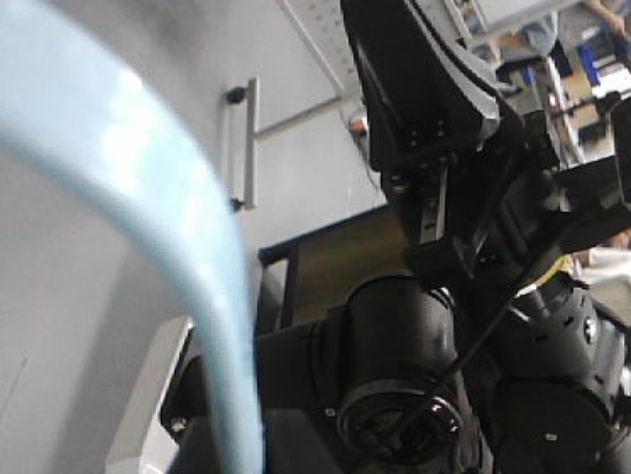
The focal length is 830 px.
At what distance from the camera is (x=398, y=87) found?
357 millimetres

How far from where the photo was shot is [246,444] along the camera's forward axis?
9.7 centimetres

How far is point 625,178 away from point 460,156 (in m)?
0.06

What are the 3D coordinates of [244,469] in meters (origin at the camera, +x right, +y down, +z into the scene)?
(-0.008, 0.028, 0.098)

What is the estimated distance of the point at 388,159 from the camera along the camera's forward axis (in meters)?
0.37

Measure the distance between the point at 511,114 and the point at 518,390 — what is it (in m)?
0.14

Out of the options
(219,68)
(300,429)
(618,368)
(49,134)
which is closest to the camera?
(49,134)

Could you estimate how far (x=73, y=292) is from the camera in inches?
67.37

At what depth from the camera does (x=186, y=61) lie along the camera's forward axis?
2527 mm

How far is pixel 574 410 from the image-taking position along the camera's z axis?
0.42 meters

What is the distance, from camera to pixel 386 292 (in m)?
0.43

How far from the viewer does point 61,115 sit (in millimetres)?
75

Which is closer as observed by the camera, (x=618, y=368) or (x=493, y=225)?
(x=493, y=225)

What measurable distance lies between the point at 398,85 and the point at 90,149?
0.29 m

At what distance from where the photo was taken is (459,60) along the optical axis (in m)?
0.36

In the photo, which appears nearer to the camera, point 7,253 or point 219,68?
point 7,253

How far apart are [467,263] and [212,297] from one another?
264 millimetres

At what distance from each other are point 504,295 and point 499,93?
0.09 meters

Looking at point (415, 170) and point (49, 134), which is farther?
point (415, 170)

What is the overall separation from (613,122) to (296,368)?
0.605 ft

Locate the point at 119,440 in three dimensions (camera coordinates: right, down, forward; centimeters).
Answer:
(-10.2, 10.7, 42.5)

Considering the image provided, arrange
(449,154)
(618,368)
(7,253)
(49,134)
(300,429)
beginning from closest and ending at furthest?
(49,134), (300,429), (449,154), (618,368), (7,253)

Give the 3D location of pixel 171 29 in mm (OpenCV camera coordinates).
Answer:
(-434, -626, 2515)
